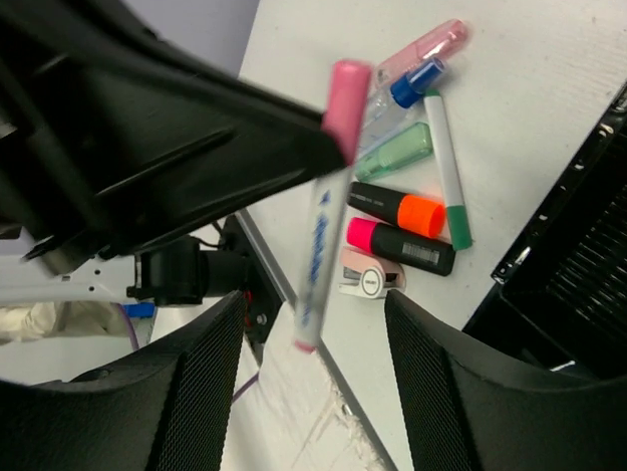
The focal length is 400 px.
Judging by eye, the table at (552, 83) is 23.0 cm from the camera.
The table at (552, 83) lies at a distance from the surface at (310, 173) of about 19.0 cm.
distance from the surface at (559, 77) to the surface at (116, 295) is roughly 43.4 cm
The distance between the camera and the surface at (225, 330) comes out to 11.4 cm.
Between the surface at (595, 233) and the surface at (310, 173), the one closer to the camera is the surface at (310, 173).
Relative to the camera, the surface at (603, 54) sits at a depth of 20.9 cm.
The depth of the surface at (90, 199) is 12.3 cm.
